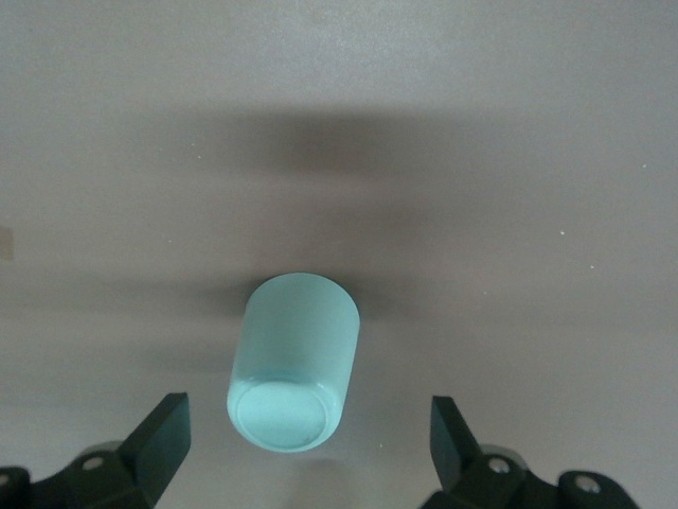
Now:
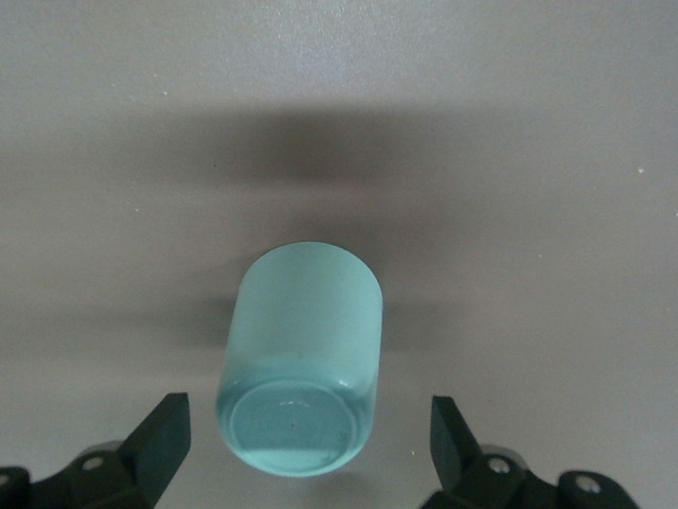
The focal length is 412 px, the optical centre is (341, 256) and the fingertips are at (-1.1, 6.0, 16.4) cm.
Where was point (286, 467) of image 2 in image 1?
[277, 444]
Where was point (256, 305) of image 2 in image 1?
[260, 323]
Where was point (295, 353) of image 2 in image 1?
[288, 362]
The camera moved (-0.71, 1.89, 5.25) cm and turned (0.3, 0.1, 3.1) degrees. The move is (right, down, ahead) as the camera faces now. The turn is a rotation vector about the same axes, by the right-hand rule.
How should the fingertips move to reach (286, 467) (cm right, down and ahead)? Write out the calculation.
In image 1: (277, 444)
Lens distortion: small
Corrected for the turn = (277, 444) rotated by (-0.3, -0.1, -3.1) degrees = (286, 450)
Parallax in y = 450 - 467 = -17 px
Pixels from centre = 450 - 256 = 194 px
Depth = (focal length * move down - pixels from centre * move ahead) / parallax = (412 * 1.89 - 194 * 5.25) / (-17) = (778.68 - 1018.5) / (-17) = -239.82 / (-17) = 14.1 cm
Right of the camera = (x - centre x) * depth / focal length = (286 - 341) * 14.1 / 412 = -1.9 cm
Down from the camera = (y - centre y) * depth / focal length = (467 - 256) * 14.1 / 412 = 7.2 cm
From the fingertips = (right, down, depth) - fingertips = (-1.9, 7.2, 14.1) - (-1.1, 6.0, 16.4) = (-0.8, 1.2, -2.3) cm
Would the fingertips close on that exact spot? maybe
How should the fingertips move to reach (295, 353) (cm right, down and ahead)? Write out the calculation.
In image 1: (288, 362)
Lens distortion: small
Corrected for the turn = (288, 362) rotated by (-0.3, -0.1, -3.1) degrees = (293, 367)
Parallax in y = 367 - 353 = 14 px
Pixels from centre = 367 - 256 = 111 px
Depth = (focal length * move down - pixels from centre * move ahead) / parallax = (412 * 1.89 - 111 * 5.25) / 14 = (778.68 - 582.75) / 14 = 195.93 / 14 = 14.0 cm
Right of the camera = (x - centre x) * depth / focal length = (295 - 341) * 14.0 / 412 = -1.6 cm
Down from the camera = (y - centre y) * depth / focal length = (353 - 256) * 14.0 / 412 = 3.3 cm
From the fingertips = (right, down, depth) - fingertips = (-1.6, 3.3, 14.0) - (-1.1, 6.0, 16.4) = (-0.5, -2.7, -2.4) cm
Would the fingertips close on that exact spot? no
